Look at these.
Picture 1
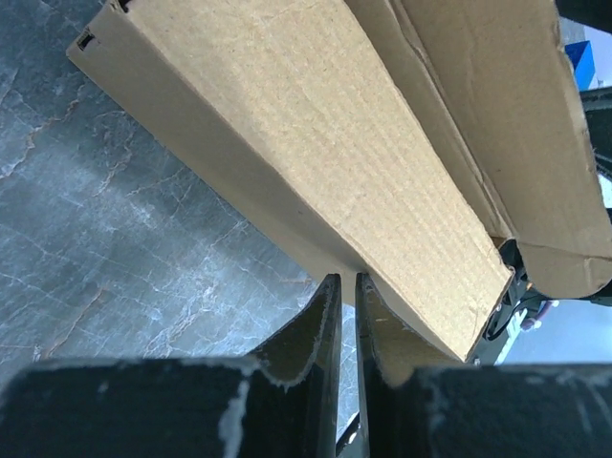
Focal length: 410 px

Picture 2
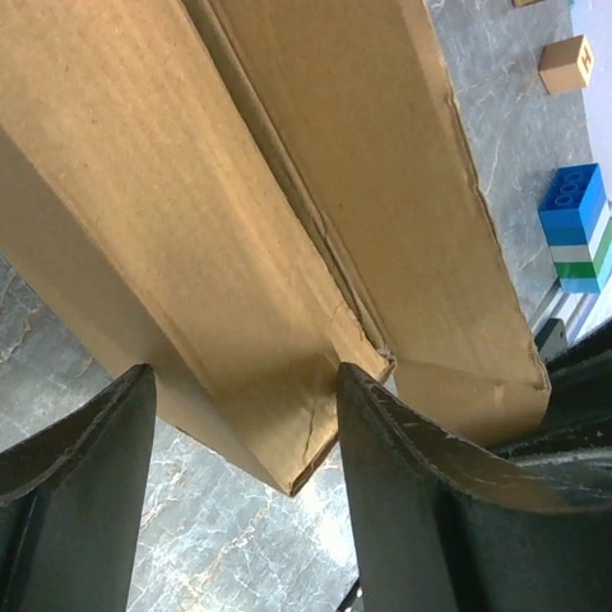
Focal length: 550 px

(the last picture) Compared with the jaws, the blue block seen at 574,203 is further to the right in the image.
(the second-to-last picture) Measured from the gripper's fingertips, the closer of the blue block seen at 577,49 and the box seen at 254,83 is the box.
